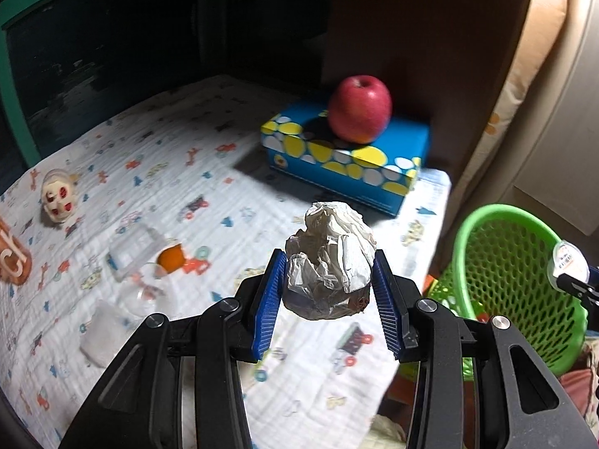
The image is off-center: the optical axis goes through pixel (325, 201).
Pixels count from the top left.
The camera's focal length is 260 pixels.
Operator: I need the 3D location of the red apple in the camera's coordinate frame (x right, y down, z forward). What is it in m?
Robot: (0.037, -0.100, 0.288)
